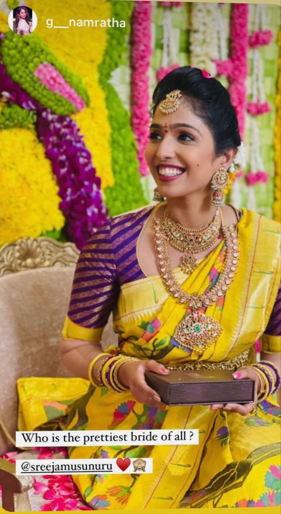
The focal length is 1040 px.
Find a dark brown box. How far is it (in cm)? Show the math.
Position in the image: (200, 387)
Opposite edges: (147, 383), (254, 390)
Size in pixels = √((254 − 147)² + (390 − 383)²) = 107 px
Actual size ≈ 19.8 cm
Distance from the camera = focal length × actual size / size in pixels = 1040 × 19.8 / 107 = 192.4 cm
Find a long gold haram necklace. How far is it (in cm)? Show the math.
Position in the image: (196, 303)
Opposite edges: (198, 352), (221, 211)
Size in pixels = √((221 − 198)² + (352 − 211)²) = 143 px
Actual size ≈ 28.0 cm
Distance from the camera = focal length × actual size / size in pixels = 1040 × 28.0 / 143 = 203.6 cm
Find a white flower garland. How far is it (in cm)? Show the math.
Position in the image: (258, 58)
Opposite edges: (257, 101), (259, 5)
Size in pixels = √((259 − 257)² + (101 − 5)²) = 96 px
Actual size ≈ 21.7 cm
Distance from the camera = focal length × actual size / size in pixels = 1040 × 21.7 / 96 = 235.1 cm
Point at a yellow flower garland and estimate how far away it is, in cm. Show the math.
Position in the image: (278, 144)
Opposite edges: (276, 220), (279, 31)
Size in pixels = √((279 − 276)² + (220 − 31)²) = 189 px
Actual size ≈ 44.0 cm
Distance from the camera = focal length × actual size / size in pixels = 1040 × 44.0 / 189 = 242.1 cm
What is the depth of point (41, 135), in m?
2.37
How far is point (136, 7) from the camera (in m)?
2.17
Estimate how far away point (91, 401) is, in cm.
215.0
